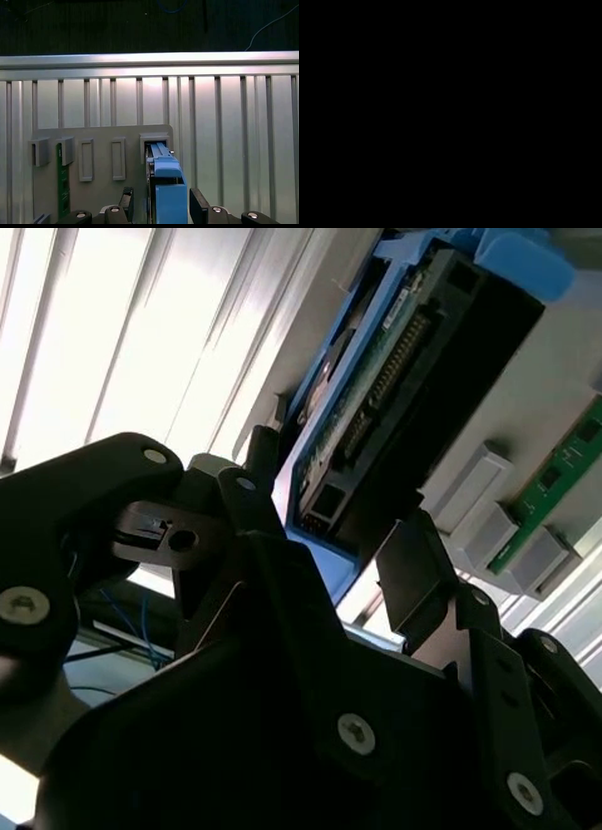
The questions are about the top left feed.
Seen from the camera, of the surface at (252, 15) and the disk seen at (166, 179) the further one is the surface at (252, 15).
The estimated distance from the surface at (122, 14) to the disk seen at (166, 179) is 46 inches.
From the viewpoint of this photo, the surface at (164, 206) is 5 inches away.
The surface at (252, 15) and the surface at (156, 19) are 23 inches apart.
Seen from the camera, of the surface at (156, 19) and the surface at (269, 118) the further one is the surface at (156, 19).
